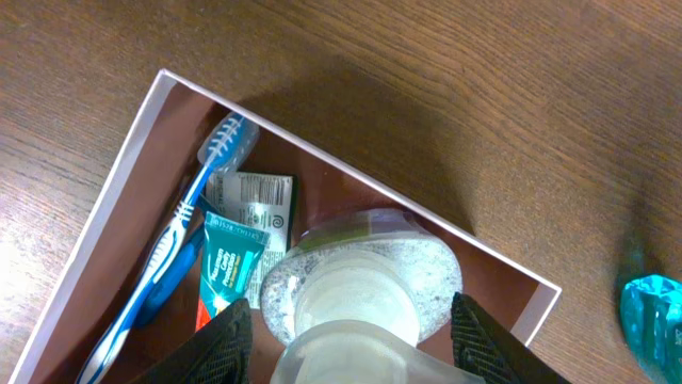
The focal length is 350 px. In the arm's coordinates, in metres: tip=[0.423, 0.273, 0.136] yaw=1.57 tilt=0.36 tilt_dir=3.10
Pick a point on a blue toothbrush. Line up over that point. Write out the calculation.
Blue toothbrush: pixel (230, 137)
Where the gripper would land: (336, 226)
Gap right in the image ≈ -0.057 m
Gap up in the image ≈ 0.057 m
Image right, in the arm's axes = (cos(yaw), sin(yaw)) = (cos(1.57), sin(1.57)) = (0.001, 1.000)
Image up, in the arm's axes = (-sin(yaw), cos(yaw)) = (-1.000, 0.001)
Move = gap right × image right + gap up × image up = -0.057 × (0.001, 1.000) + 0.057 × (-1.000, 0.001) = (-0.057, -0.057) m
Target = tip + move = (0.423, 0.273) + (-0.057, -0.057) = (0.366, 0.216) m
Length of the move = √((-0.057)² + (-0.057)²) = 0.081 m
Lined up before moving (within 0.02 m)? 0.081 ≥ 0.02, so no
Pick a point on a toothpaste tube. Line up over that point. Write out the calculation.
Toothpaste tube: pixel (236, 243)
Where the gripper would land: (336, 226)
Gap right in the image ≈ -0.052 m
Gap up in the image ≈ 0.002 m
Image right, in the arm's axes = (cos(yaw), sin(yaw)) = (cos(1.57), sin(1.57)) = (0.001, 1.000)
Image up, in the arm's axes = (-sin(yaw), cos(yaw)) = (-1.000, 0.001)
Move = gap right × image right + gap up × image up = -0.052 × (0.001, 1.000) + 0.002 × (-1.000, 0.001) = (-0.002, -0.052) m
Target = tip + move = (0.423, 0.273) + (-0.002, -0.052) = (0.421, 0.221) m
Length of the move = √((-0.002)² + (-0.052)²) = 0.052 m
Lined up before moving (within 0.02 m)? 0.052 ≥ 0.02, so no
